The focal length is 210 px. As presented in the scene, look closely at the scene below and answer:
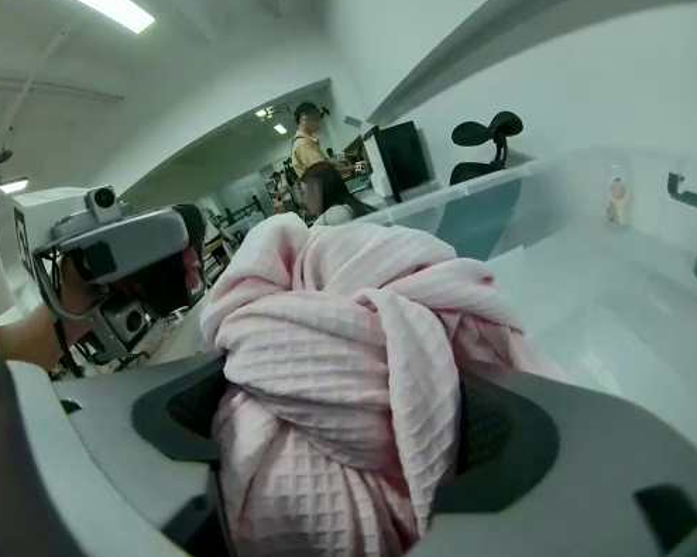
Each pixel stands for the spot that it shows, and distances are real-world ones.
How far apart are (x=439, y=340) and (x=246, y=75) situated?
10.501 ft

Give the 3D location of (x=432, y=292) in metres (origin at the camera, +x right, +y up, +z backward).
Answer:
(0.031, -0.005, -0.076)

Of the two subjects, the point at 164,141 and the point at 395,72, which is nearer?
the point at 395,72

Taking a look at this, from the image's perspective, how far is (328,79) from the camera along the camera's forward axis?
1919 millimetres

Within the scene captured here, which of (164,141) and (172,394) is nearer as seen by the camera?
(172,394)

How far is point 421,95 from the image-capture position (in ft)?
3.67

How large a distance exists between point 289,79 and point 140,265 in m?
2.97

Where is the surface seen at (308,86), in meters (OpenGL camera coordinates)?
(-0.467, 2.303, -1.953)

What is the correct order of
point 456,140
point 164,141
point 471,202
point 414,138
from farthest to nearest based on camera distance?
point 164,141
point 414,138
point 456,140
point 471,202

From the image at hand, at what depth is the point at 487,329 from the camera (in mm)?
82

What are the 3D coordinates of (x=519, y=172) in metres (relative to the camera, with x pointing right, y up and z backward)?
(0.218, 0.127, -0.209)

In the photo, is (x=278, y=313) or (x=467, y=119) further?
(x=467, y=119)

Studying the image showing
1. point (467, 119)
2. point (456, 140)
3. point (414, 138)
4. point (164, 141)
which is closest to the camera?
point (456, 140)

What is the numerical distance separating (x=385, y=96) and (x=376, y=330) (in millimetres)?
1936

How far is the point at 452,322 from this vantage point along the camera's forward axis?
0.08 m

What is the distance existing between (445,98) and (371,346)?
1467 millimetres

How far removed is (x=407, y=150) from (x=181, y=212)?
169.9cm

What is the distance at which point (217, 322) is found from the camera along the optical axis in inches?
2.78

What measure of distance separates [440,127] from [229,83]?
8.393 feet

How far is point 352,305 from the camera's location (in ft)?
0.23

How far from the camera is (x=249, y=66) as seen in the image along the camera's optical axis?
1673 millimetres

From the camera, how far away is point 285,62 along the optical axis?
1.72m

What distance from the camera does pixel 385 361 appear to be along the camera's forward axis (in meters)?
0.07
